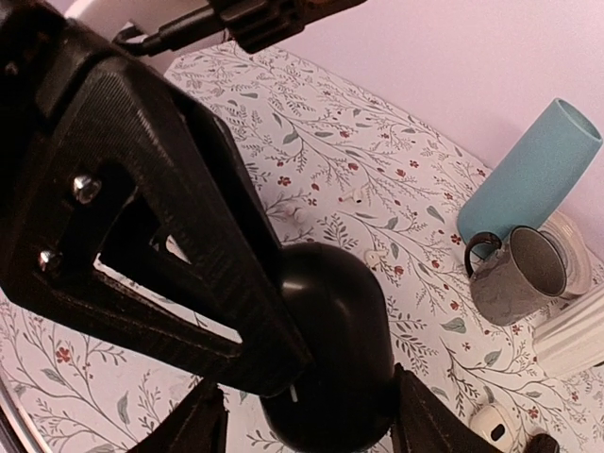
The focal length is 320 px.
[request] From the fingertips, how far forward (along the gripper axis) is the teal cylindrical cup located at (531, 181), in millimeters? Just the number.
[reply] 210
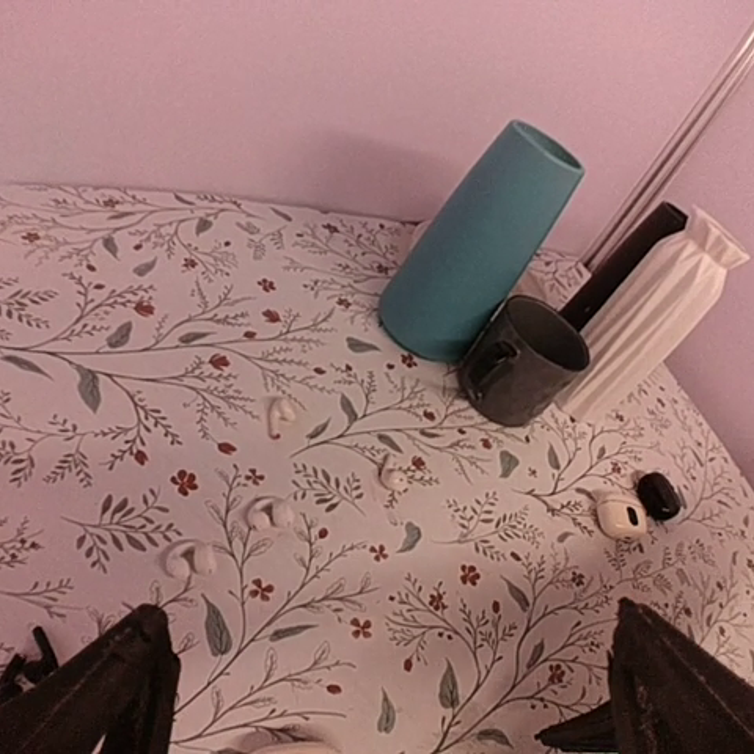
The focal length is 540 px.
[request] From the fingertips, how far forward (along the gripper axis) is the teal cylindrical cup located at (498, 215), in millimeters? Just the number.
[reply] 339
